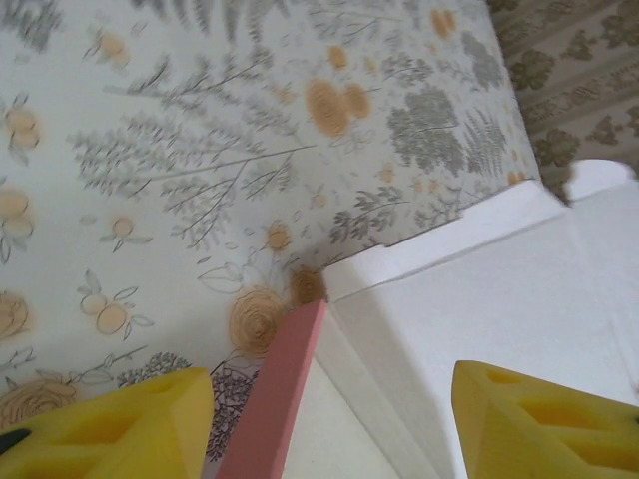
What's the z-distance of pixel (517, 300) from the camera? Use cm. 19.3
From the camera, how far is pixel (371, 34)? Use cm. 36.8
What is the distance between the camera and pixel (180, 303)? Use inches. 7.6
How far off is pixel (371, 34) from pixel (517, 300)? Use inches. 11.4
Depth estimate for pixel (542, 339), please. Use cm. 20.1
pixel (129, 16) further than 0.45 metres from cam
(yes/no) no
